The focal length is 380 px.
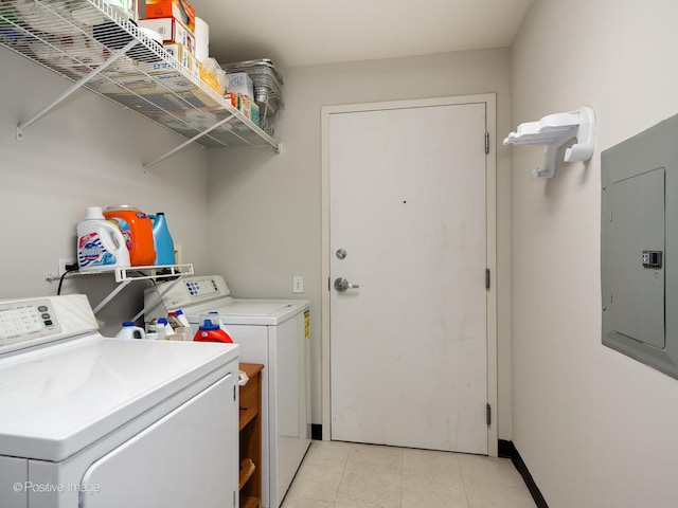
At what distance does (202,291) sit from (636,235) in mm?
1973

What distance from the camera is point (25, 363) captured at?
3.48ft

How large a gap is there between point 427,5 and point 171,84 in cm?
132

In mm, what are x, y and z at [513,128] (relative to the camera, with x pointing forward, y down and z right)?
(2250, -747, 1038)

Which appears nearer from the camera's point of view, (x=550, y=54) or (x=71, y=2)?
(x=71, y=2)

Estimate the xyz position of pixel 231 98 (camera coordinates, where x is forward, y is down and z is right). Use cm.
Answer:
(188, -77, -54)

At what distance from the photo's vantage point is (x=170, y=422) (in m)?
0.90

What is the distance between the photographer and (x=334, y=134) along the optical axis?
8.09 feet

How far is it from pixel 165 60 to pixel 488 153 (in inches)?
70.9

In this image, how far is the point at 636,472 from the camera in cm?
103

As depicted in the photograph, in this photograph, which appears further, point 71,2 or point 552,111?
point 552,111

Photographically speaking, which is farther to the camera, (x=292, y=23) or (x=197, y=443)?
(x=292, y=23)

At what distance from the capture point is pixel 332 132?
247 cm

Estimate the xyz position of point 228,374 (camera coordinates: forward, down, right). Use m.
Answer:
(1.20, 0.38, -0.35)

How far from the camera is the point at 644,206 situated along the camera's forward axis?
98cm

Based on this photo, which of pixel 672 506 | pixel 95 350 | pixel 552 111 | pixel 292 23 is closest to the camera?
pixel 672 506

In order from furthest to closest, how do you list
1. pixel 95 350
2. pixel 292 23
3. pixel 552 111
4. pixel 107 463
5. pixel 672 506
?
pixel 292 23 → pixel 552 111 → pixel 95 350 → pixel 672 506 → pixel 107 463

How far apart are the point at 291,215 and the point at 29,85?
1.46m

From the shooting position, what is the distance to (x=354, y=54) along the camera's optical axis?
2.38 metres

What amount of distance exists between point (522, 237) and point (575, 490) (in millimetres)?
1166

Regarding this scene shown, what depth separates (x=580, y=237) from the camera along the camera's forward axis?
1.37m

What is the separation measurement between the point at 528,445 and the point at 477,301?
0.80 meters

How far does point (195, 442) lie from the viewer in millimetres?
1005
